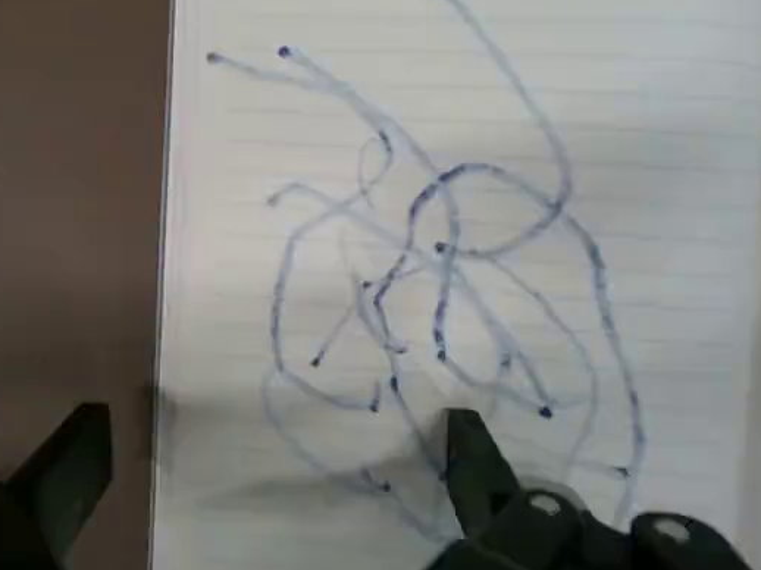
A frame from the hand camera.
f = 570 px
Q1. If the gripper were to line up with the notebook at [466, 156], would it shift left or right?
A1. Right

